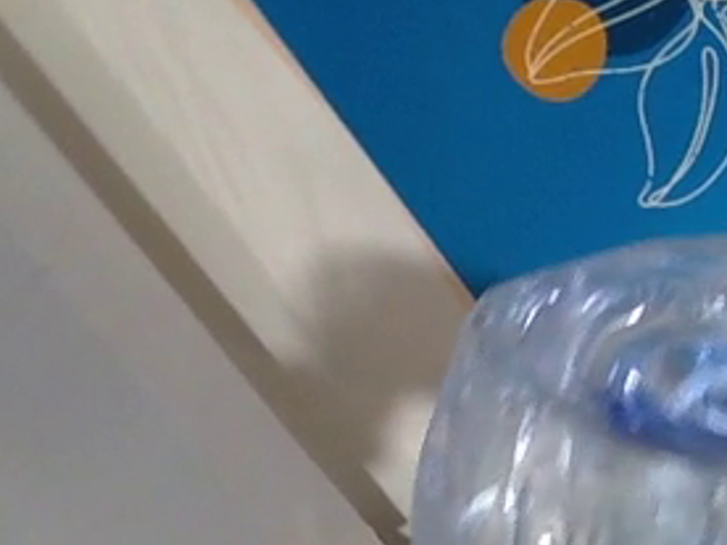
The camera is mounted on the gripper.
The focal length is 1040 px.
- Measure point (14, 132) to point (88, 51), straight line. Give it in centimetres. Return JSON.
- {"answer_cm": 10.7}
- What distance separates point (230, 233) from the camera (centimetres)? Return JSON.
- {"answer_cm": 70.5}
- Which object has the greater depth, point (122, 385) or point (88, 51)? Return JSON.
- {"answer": "point (88, 51)"}
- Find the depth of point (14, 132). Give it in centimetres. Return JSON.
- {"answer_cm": 61.1}
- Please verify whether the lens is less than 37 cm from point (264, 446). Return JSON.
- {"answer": false}
